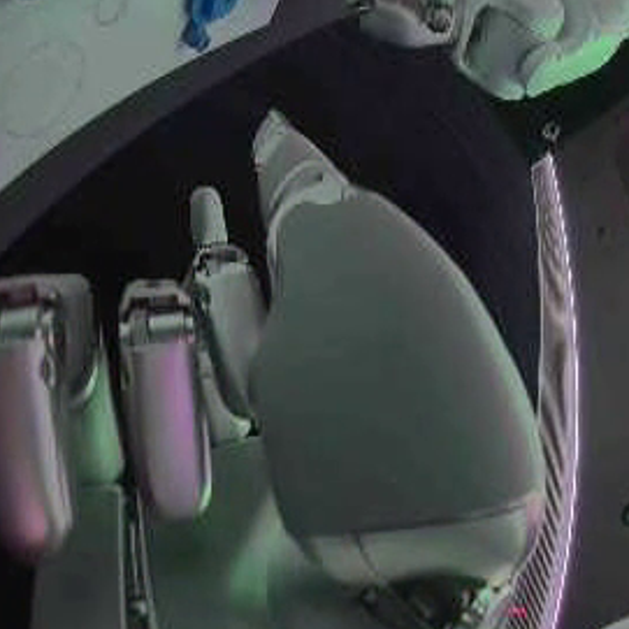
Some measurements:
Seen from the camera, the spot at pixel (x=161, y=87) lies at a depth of 0.259 meters.
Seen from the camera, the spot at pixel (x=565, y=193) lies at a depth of 1.881 meters.
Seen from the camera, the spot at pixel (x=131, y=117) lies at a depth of 0.253 meters.
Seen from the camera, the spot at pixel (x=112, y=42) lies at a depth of 0.152 meters.
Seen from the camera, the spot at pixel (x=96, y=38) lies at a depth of 0.137 meters.
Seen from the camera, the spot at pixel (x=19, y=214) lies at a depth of 0.188 meters.
